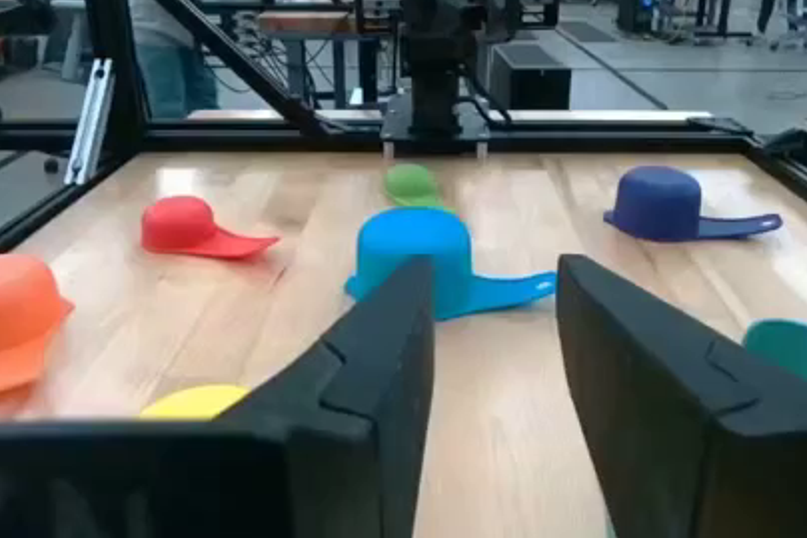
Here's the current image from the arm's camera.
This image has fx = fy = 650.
If the aim is to nudge the light blue cup at (406,233) so it ends up further from the orange cup at (0,309), should the gripper contact the light blue cup at (406,233) on its left or right side from the camera's perspective?
Answer: left
Are both of these false from the camera's view: 'the orange cup at (0,309) is right of the gripper' and 'the gripper is left of the orange cup at (0,309)'?
Answer: yes
